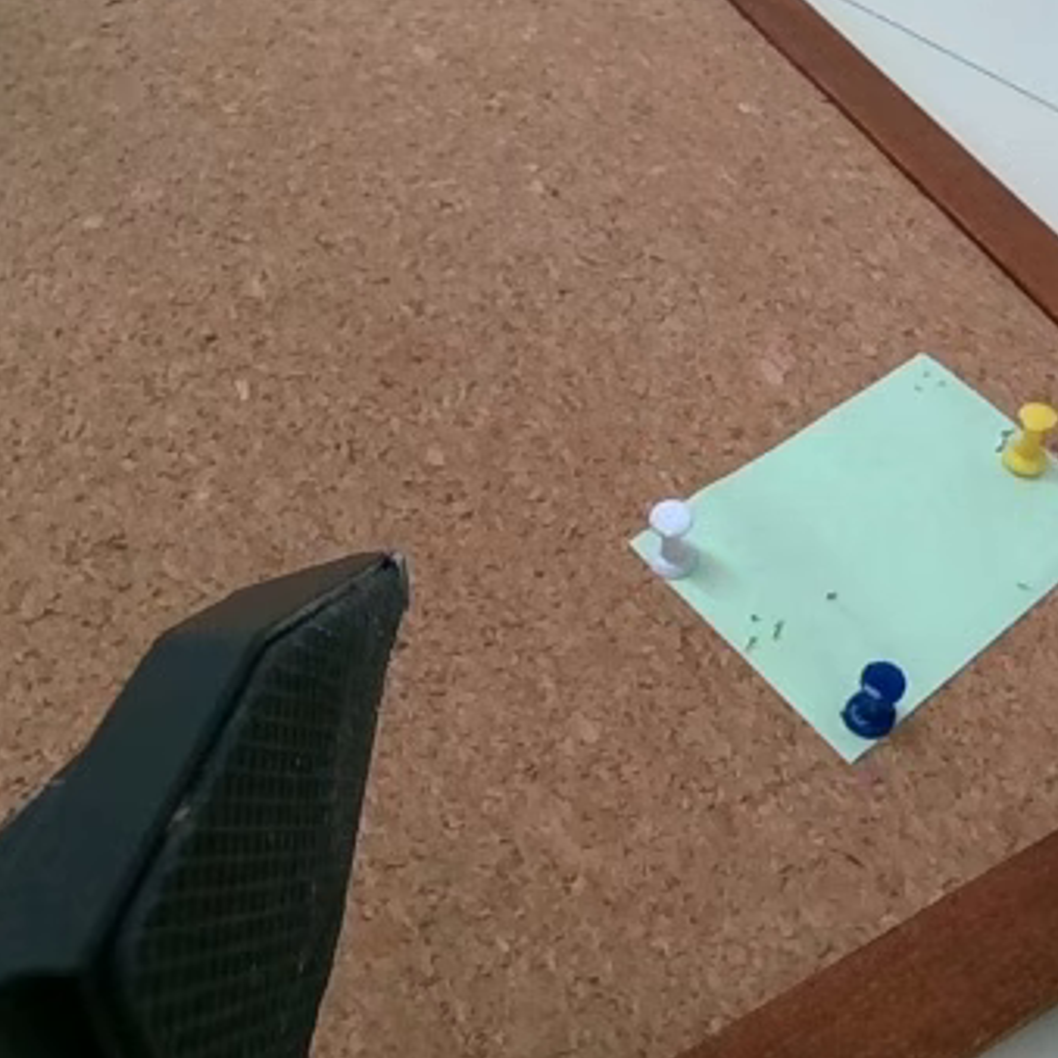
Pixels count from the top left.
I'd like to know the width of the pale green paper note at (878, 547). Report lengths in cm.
5.0 centimetres

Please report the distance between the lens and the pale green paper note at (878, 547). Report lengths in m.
0.201 metres

